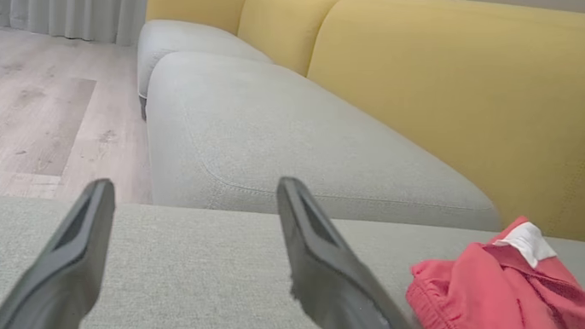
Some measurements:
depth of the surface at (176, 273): 31.8 cm
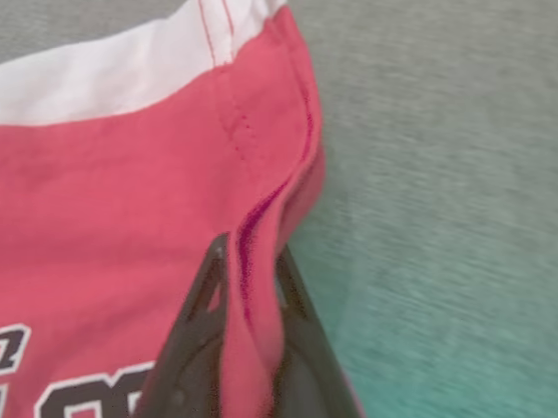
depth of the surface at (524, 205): 10.9 cm
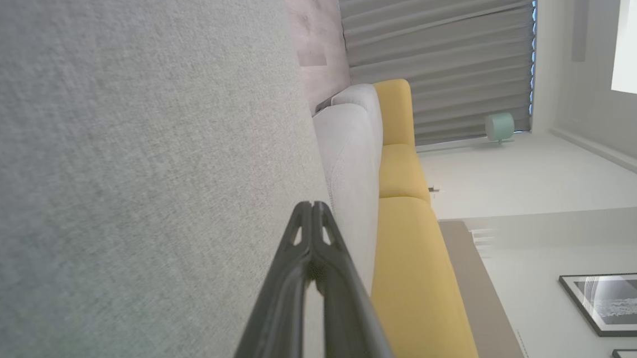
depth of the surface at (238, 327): 16.4 cm
